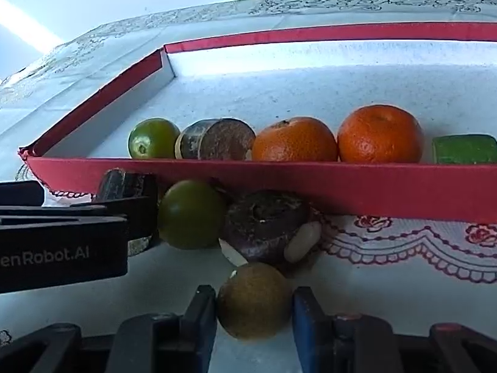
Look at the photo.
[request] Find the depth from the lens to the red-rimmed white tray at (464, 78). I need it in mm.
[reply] Somewhere near 297 mm.
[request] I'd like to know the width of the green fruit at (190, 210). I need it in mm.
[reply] About 32 mm, judging by the image.
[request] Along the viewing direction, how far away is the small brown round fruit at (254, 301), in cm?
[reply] 13 cm, roughly.
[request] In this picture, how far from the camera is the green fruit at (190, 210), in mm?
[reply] Approximately 207 mm.
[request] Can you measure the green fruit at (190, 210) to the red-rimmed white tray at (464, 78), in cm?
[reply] They're about 22 cm apart.
